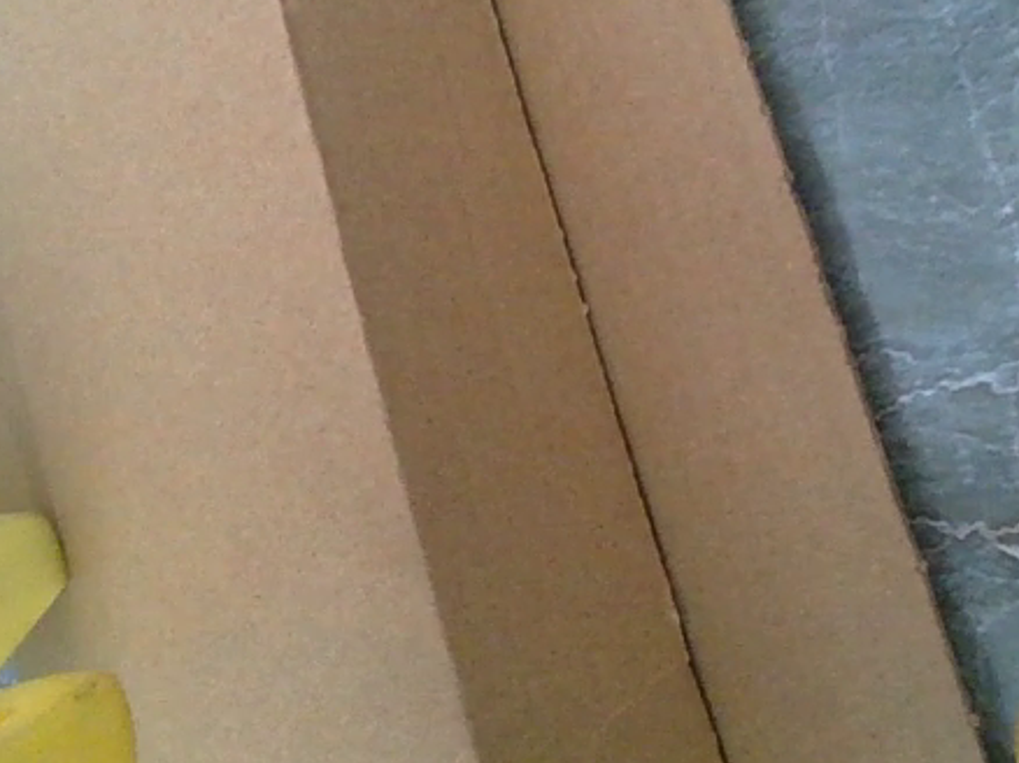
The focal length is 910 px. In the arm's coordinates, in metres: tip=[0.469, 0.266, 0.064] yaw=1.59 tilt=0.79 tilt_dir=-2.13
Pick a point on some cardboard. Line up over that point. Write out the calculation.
Cardboard: pixel (261, 117)
Where the gripper would land: (747, 617)
Offset right in the picture ≈ -0.046 m
Offset up in the picture ≈ 0.065 m
Picture right, in the arm's axes = (cos(yaw), sin(yaw)) = (cos(1.59), sin(1.59)) = (-0.019, 1.000)
Picture up, in the arm's axes = (-sin(yaw), cos(yaw)) = (-1.000, -0.019)
Move = offset right · picture right + offset up · picture up = -0.046 · (-0.019, 1.000) + 0.065 · (-1.000, -0.019) = (-0.064, -0.047) m
Goal = tip + move = (0.469, 0.266) + (-0.064, -0.047) = (0.405, 0.219) m
Length of the move = √((-0.064)² + (-0.047)²) = 0.079 m
Lined up to begin with (within 0.02 m)? 0.079 ≥ 0.02, so no
